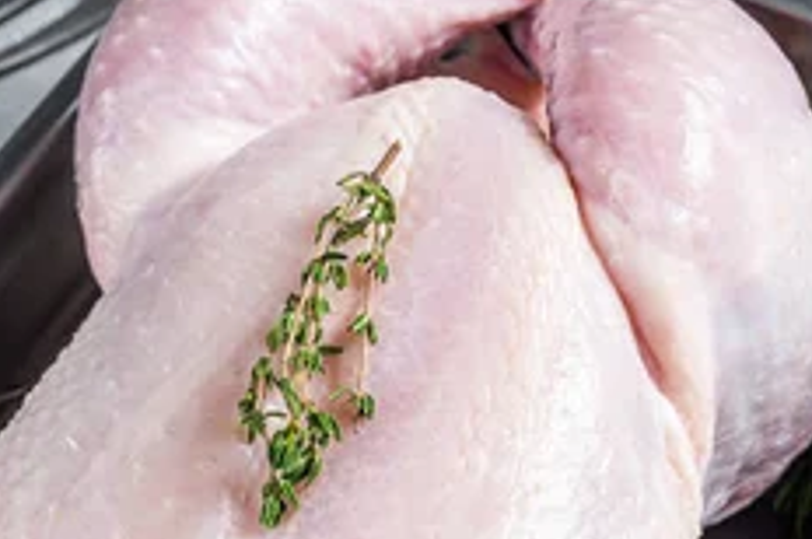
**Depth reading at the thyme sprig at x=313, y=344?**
71.4 centimetres

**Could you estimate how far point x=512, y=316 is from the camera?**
72.4 centimetres

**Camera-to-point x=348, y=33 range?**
78.7 centimetres

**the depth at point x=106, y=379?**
73.6 centimetres

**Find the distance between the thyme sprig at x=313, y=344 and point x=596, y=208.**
6.9 centimetres

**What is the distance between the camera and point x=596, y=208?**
75.0 centimetres

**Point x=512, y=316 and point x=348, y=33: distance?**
9.0 centimetres

